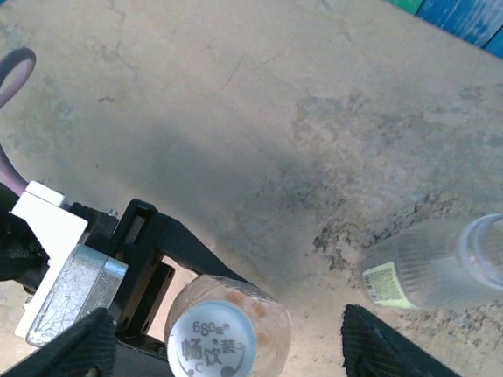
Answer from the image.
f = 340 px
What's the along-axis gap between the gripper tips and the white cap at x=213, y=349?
0.7 cm
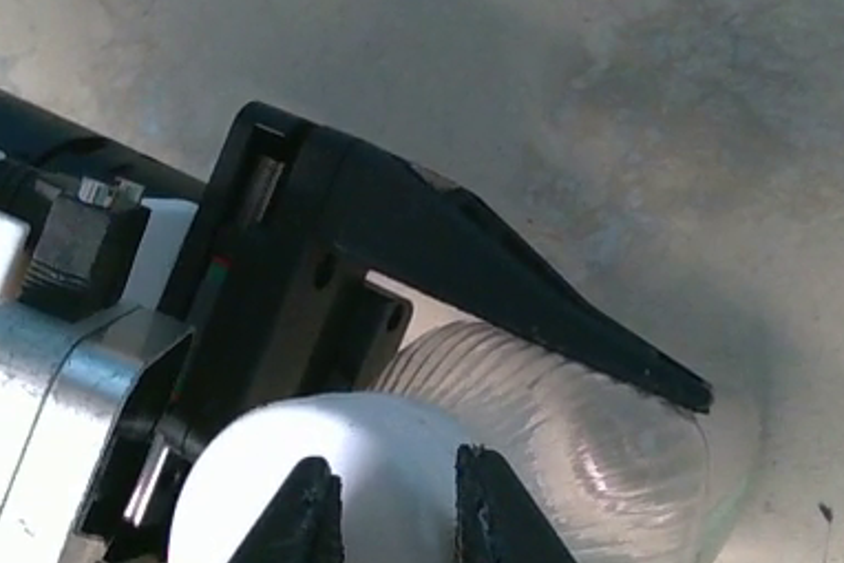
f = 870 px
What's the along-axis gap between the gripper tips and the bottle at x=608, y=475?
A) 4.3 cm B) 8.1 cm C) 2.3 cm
A
